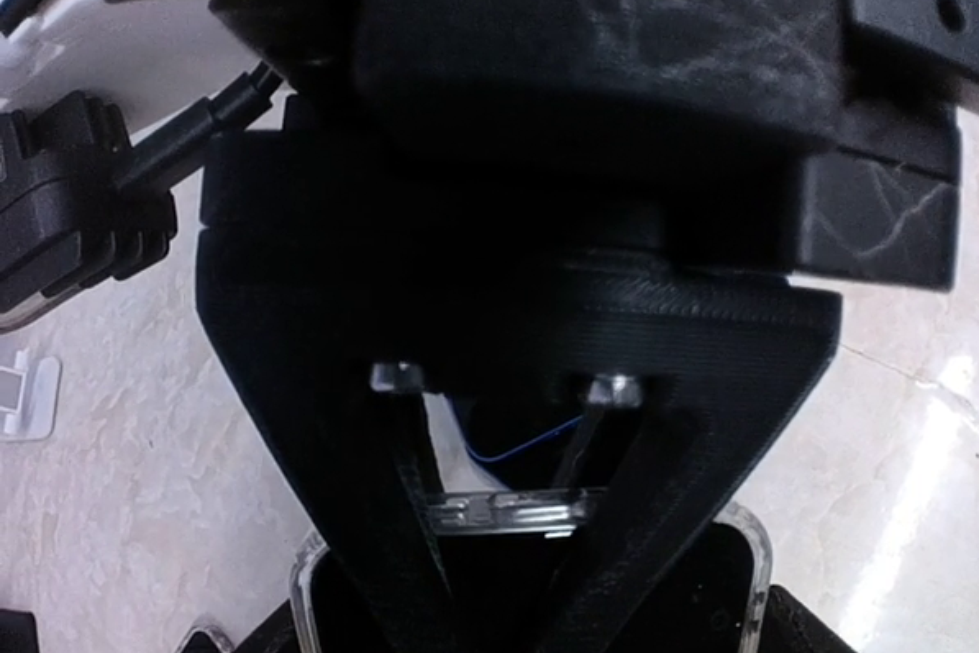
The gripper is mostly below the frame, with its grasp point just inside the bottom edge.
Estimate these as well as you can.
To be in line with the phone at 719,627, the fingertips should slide 2.9 centimetres right.
